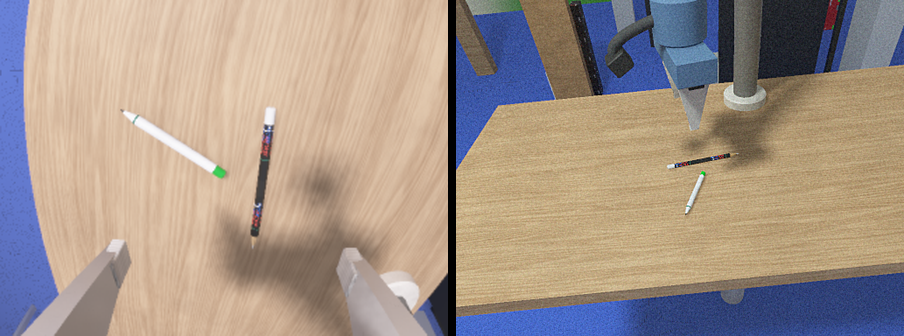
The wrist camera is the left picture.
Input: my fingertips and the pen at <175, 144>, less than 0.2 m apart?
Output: Yes
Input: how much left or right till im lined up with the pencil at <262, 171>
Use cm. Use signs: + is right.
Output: 1.9
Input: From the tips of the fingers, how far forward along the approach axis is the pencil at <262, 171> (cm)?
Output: 11.4
